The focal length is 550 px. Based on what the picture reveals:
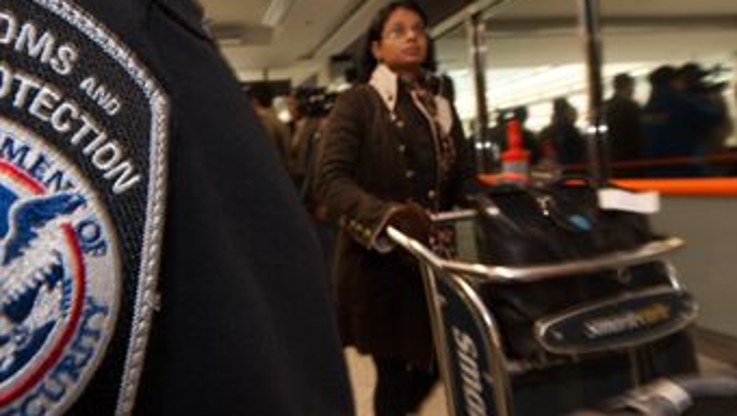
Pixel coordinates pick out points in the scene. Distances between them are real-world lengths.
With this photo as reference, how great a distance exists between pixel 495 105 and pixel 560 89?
3.01 ft

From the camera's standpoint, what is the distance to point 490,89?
17.9 feet

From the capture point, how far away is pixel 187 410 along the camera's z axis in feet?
0.80

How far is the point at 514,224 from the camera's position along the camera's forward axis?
102cm

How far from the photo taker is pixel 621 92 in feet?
13.4

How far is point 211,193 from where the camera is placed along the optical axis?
0.92ft

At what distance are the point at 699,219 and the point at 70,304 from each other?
3.34 meters

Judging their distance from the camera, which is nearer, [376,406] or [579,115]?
[376,406]

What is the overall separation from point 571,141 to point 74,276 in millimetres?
4584

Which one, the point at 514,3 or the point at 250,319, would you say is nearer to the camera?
the point at 250,319

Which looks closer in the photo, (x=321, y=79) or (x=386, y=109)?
(x=386, y=109)

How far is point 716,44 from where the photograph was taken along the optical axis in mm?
3578

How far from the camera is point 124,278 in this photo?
220 mm

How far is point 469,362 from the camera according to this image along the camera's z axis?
3.47 feet

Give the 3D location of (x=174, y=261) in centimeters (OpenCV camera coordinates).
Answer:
(-10, 3, 26)

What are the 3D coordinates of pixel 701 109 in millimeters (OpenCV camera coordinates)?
(1881, -549, 3617)

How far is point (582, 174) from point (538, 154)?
0.53 meters

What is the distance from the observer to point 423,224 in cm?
115

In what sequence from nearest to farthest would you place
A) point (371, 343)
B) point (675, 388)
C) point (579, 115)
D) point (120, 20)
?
point (120, 20) → point (675, 388) → point (371, 343) → point (579, 115)

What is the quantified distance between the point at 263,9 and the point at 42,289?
7276 millimetres

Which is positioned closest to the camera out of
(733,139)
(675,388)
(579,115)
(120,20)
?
(120,20)

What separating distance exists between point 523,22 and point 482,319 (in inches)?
180

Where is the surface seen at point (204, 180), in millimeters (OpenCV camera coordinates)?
(-87, -14, 279)
